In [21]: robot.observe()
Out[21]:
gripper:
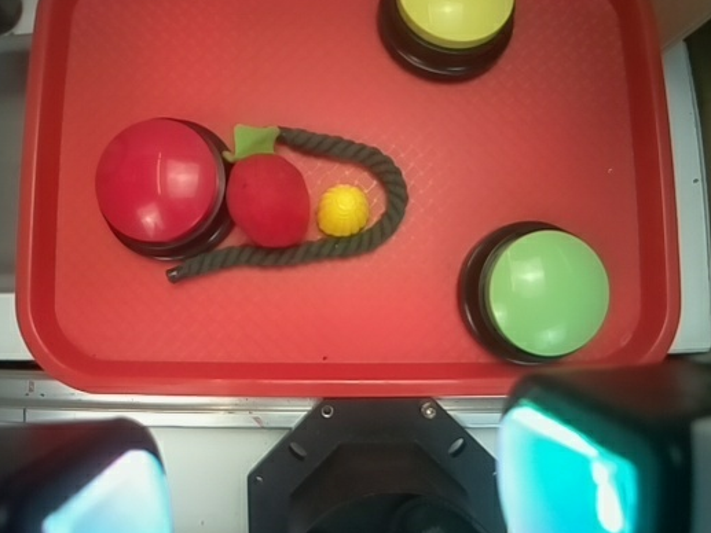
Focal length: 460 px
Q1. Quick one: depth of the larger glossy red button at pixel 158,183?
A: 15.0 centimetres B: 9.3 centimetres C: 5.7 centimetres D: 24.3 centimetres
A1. D

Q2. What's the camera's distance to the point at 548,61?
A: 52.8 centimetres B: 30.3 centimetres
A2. B

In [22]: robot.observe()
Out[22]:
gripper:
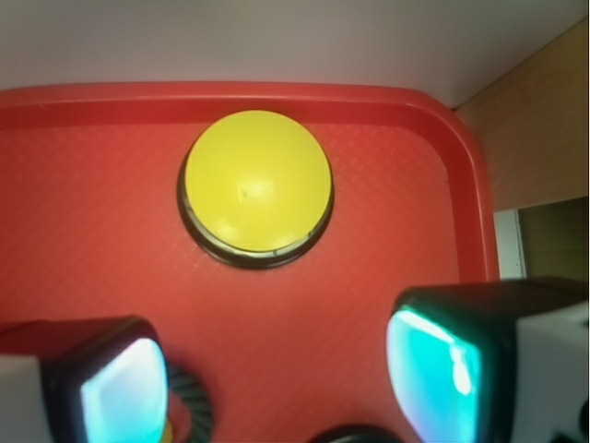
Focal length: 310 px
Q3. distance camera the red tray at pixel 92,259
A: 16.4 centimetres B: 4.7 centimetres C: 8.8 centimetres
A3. A

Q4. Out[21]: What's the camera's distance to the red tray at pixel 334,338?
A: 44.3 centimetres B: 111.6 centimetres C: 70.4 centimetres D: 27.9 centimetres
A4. D

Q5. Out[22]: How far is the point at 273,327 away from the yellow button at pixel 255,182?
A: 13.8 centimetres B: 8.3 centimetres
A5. B

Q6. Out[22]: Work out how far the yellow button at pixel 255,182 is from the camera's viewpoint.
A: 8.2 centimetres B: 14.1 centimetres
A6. B

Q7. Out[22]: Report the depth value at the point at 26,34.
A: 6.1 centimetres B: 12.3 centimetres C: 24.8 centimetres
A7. B

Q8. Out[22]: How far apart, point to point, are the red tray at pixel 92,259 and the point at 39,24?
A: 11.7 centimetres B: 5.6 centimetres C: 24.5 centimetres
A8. A

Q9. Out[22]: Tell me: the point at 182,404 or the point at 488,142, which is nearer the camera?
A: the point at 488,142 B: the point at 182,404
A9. B

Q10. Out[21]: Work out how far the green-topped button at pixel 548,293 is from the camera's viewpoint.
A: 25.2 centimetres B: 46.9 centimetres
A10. A

